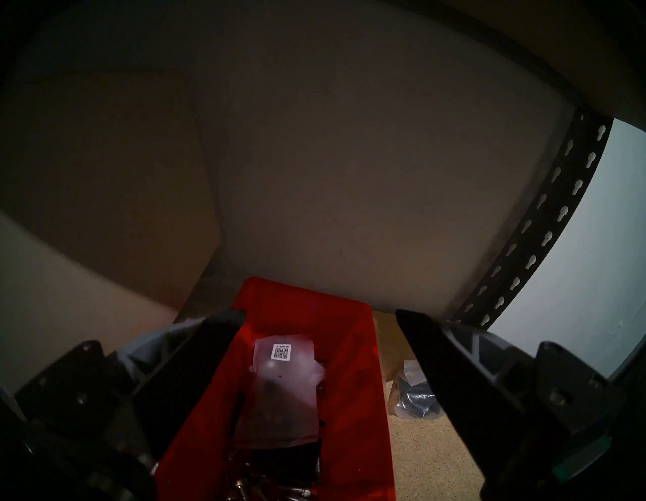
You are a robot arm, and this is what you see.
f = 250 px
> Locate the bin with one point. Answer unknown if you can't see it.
(352, 402)
